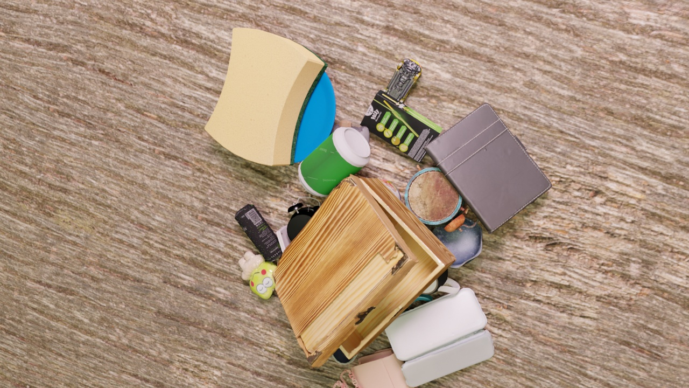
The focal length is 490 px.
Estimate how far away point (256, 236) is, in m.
1.092
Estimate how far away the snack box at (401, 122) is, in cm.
100.0
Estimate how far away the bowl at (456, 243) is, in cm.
101.4
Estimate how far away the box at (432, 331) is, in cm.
104.9
